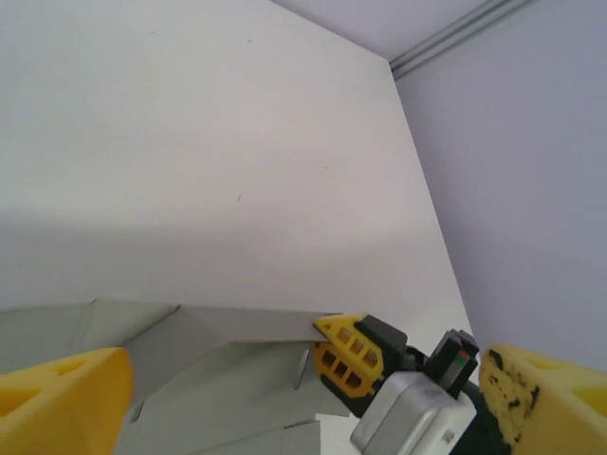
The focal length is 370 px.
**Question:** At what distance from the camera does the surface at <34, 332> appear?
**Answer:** Approximately 0.205 m.

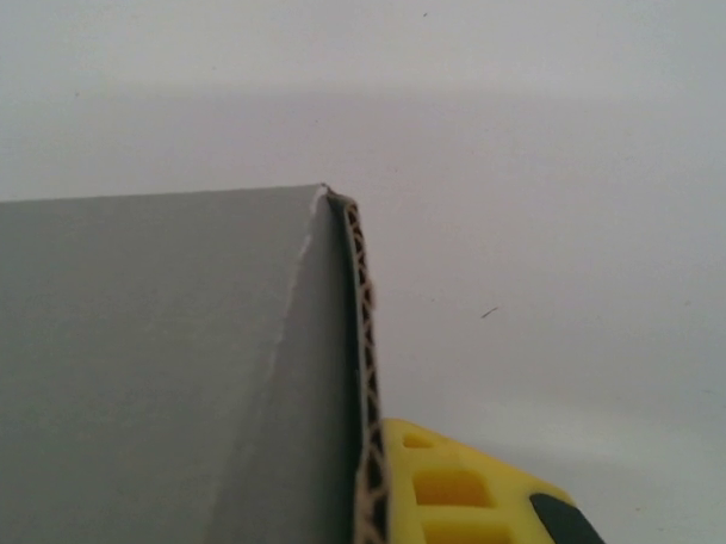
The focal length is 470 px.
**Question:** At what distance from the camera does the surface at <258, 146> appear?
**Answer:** Approximately 0.233 m.

